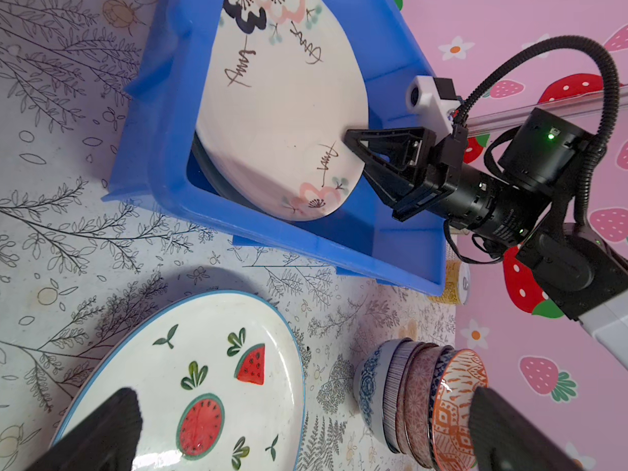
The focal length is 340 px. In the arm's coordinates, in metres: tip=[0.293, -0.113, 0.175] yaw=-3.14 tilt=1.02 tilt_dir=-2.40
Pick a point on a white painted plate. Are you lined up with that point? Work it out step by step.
White painted plate: at (286, 99)
Spot straight below the gripper: (80, 335)
Gap right in the picture ≈ 0.129 m
Gap up in the picture ≈ 0.172 m
Picture right, in the arm's axes = (cos(yaw), sin(yaw)) = (cos(-3.14), sin(-3.14)) = (-1.000, -0.002)
Picture up, in the arm's axes = (-sin(yaw), cos(yaw)) = (0.002, -1.000)
Move = gap right × picture right + gap up × picture up = 0.129 × (-1.000, -0.002) + 0.172 × (0.002, -1.000) = (-0.129, -0.172) m
Goal = tip + move = (0.293, -0.113) + (-0.129, -0.172) = (0.164, -0.285) m
Distance to move = √((-0.129)² + (-0.172)²) = 0.215 m
Lined up (within 0.02 m)? 0.215 ≥ 0.02, so no
